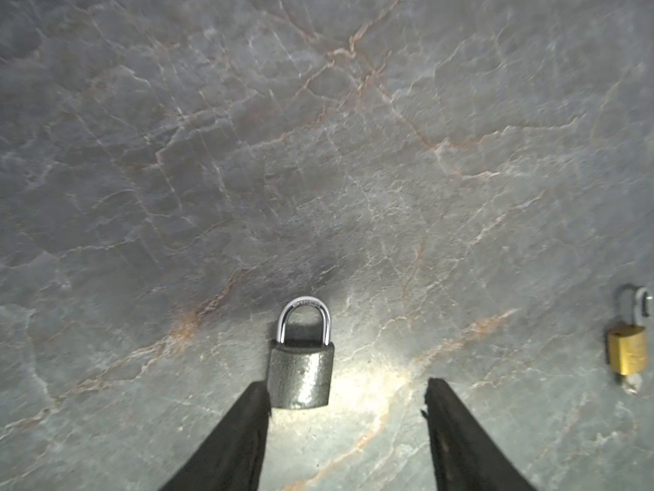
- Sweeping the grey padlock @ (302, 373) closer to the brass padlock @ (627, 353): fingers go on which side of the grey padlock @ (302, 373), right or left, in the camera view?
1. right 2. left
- 2.
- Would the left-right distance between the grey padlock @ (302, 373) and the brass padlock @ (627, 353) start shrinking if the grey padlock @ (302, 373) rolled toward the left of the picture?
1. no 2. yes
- 1.
